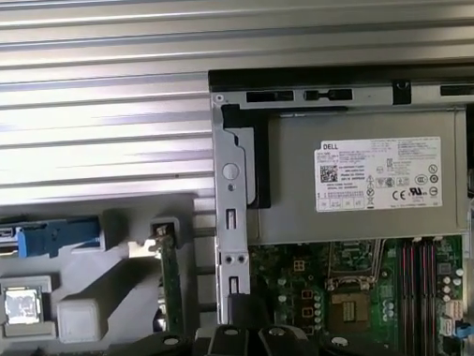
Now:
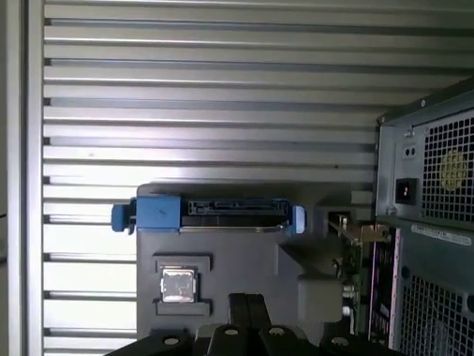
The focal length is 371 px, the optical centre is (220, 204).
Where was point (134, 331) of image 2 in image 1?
out of view
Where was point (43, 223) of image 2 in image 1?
out of view
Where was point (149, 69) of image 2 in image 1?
out of view
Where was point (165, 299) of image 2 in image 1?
[10, 321]
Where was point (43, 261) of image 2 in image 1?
out of view
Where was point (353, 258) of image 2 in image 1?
[166, 270]
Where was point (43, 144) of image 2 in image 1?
out of view
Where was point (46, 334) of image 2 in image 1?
out of view
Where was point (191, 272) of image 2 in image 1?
[34, 292]
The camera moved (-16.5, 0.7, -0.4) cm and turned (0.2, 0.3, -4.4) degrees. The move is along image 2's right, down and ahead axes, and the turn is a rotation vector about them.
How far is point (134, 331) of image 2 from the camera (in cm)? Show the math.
Same point in image 1: out of view, so can't triangulate
Depth by eye ≈ 38.5 cm
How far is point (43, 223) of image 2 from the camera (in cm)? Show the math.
Same point in image 1: out of view, so can't triangulate
Depth by eye ≈ 38.1 cm
